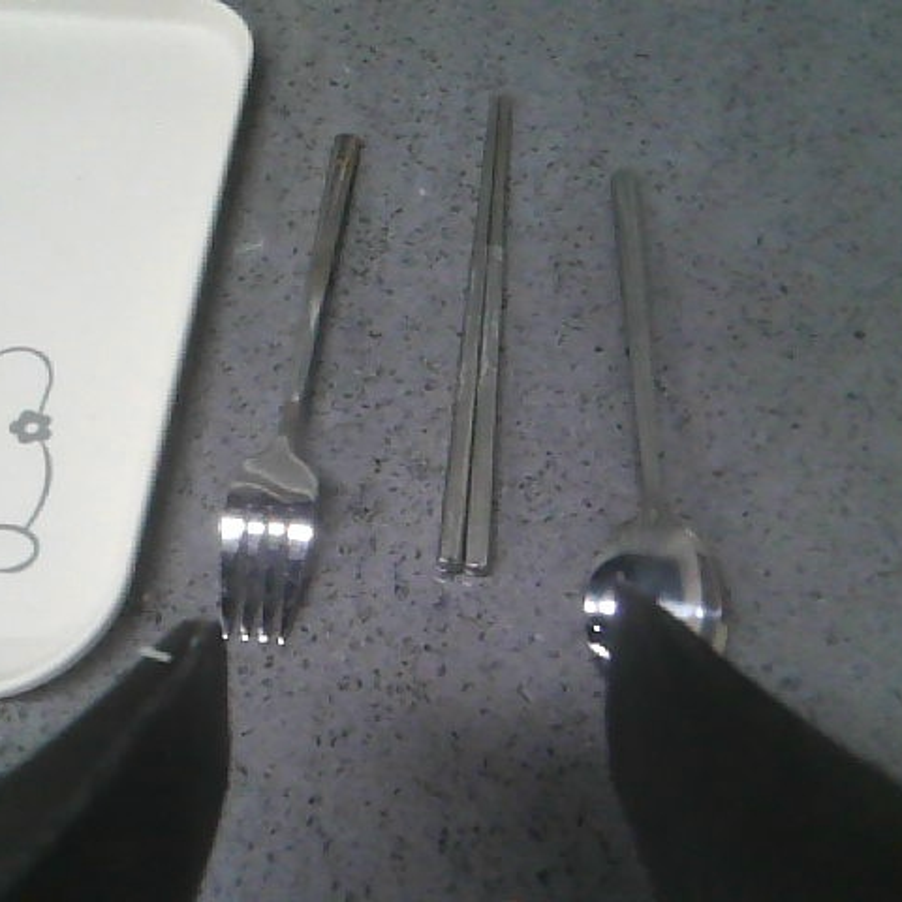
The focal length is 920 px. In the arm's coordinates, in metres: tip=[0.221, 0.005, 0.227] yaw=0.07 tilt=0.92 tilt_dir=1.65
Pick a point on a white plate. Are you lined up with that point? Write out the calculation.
White plate: pixel (21, 155)
Spot straight below the gripper: (439, 836)
Error right in the picture ≈ -0.140 m
Error up in the picture ≈ 0.222 m
Picture right, in the arm's axes = (cos(yaw), sin(yaw)) = (cos(0.07), sin(0.07)) = (0.998, 0.070)
Picture up, in the arm's axes = (-sin(yaw), cos(yaw)) = (-0.070, 0.998)
Move = error right · picture right + error up · picture up = -0.140 · (0.998, 0.070) + 0.222 · (-0.070, 0.998) = (-0.155, 0.212) m
Target = tip + move = (0.221, 0.005) + (-0.155, 0.212) = (0.066, 0.217) m
Length of the move = √((-0.155)² + 0.212²) = 0.263 m
Lined up (within 0.02 m)? 0.263 ≥ 0.02, so no
